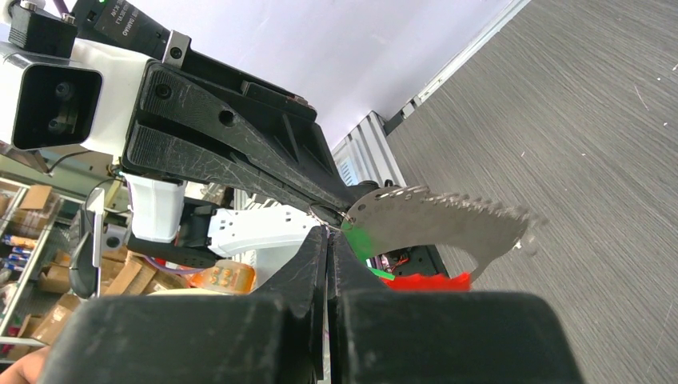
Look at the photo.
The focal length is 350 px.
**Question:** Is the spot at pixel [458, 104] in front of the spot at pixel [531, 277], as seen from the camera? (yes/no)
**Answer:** No.

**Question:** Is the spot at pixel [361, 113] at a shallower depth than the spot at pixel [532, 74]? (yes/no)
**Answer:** No.

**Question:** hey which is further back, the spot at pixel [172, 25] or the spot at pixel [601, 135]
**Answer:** The spot at pixel [172, 25].

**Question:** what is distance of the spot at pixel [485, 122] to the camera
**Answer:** 0.514m.

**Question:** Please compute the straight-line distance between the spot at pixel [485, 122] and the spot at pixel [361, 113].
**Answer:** 0.288m.

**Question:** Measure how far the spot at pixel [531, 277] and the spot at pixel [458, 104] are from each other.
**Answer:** 0.299m.

